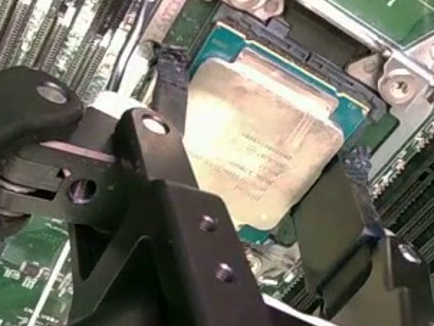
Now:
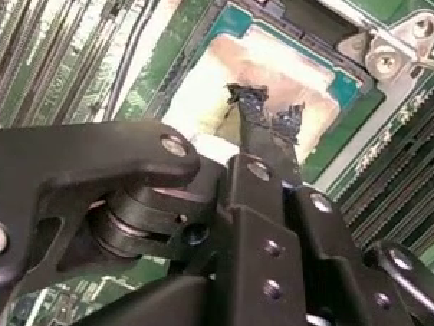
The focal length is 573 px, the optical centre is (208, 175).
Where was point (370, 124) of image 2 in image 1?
[381, 151]
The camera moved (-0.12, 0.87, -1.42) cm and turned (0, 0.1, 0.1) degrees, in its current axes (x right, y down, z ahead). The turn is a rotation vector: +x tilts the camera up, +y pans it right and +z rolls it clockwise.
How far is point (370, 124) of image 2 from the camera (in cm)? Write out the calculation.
Same point in image 1: (381, 151)
Lens distortion: small
Without the rotation = (381, 151) rotated by (0, -0.1, -0.1) degrees = (380, 151)
Disparity in y = 151 − 124 = 27 px
Pixels from centre = 151 − 175 = -24 px
Depth = (focal length × move down − pixels from centre × move ahead) ÷ disparity = (573 × 0.87 − (-24) × (-1.42)) ÷ 27 = (498.51 − 34.08) ÷ 27 = 464.43 ÷ 27 = 17.2 cm
